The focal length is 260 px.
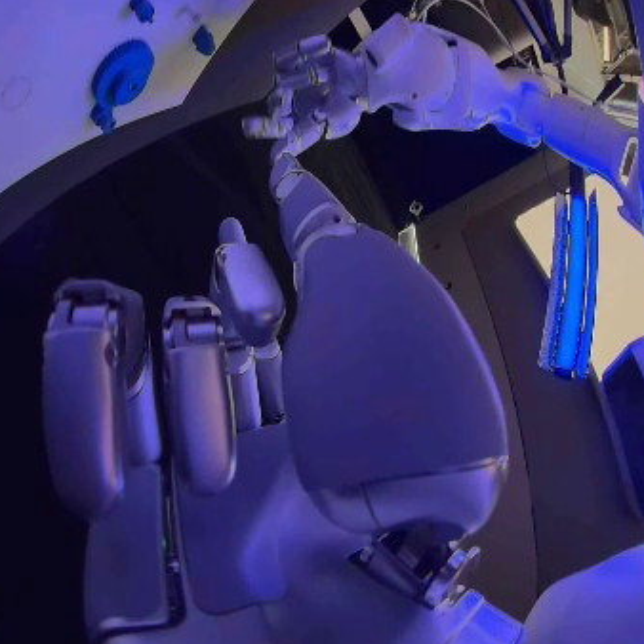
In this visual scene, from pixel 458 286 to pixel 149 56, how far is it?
2.303 meters

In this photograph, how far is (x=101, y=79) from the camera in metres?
0.118

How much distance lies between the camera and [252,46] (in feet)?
1.014

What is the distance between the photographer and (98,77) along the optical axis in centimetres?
11.6

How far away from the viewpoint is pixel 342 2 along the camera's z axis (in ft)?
1.167

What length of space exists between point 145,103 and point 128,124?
0.162 feet

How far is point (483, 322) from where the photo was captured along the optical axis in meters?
1.716

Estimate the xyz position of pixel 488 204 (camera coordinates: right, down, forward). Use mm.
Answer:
(1759, -906, 2249)

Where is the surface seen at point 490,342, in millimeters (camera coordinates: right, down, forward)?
(1183, 147, 1611)

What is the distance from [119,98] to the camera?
0.143 m

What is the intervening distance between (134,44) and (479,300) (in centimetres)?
220.9

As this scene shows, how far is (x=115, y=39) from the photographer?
104 mm

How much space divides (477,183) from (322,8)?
2.900m

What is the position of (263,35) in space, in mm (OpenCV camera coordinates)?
(-88, -364, 296)

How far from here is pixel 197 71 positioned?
250mm

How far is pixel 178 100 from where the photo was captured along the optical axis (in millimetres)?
277
